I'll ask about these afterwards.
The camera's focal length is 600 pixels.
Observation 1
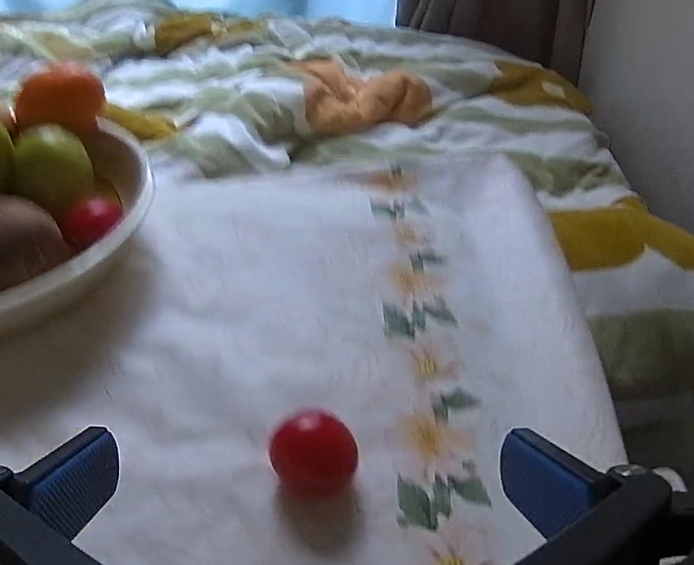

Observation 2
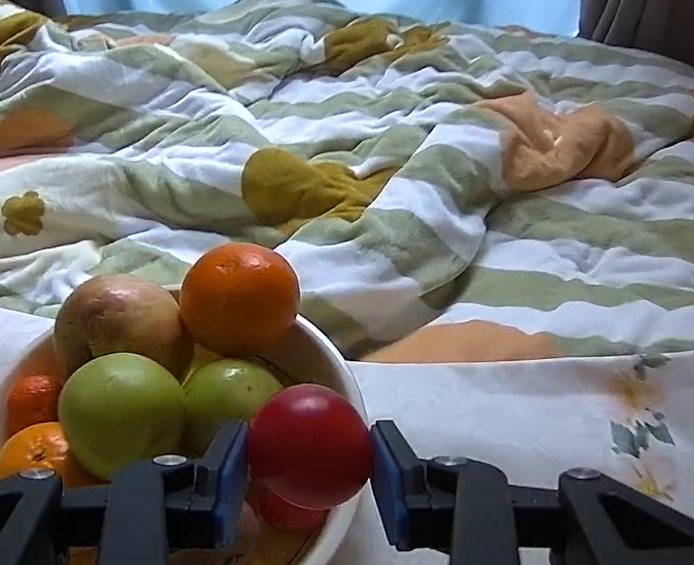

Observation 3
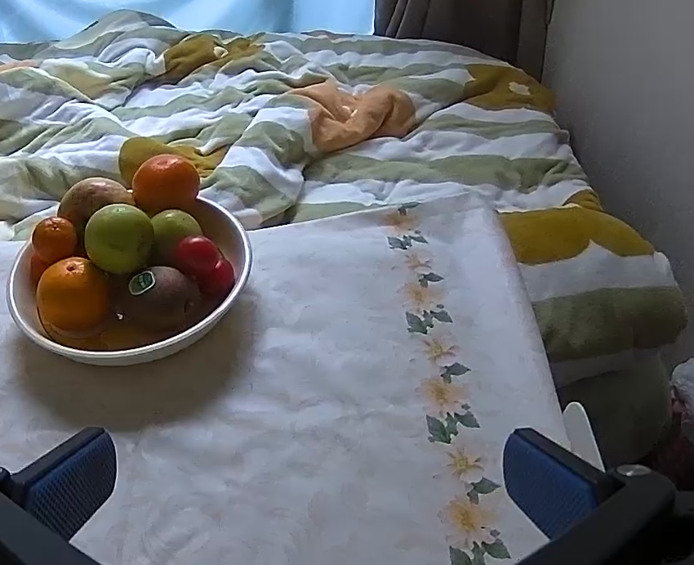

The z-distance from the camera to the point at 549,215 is 73.6 centimetres.
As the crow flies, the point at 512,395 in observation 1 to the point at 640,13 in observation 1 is 101.8 centimetres.
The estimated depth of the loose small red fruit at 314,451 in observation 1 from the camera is 20.4 centimetres.
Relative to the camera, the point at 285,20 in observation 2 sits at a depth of 104.7 centimetres.
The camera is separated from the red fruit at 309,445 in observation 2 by 12.6 centimetres.
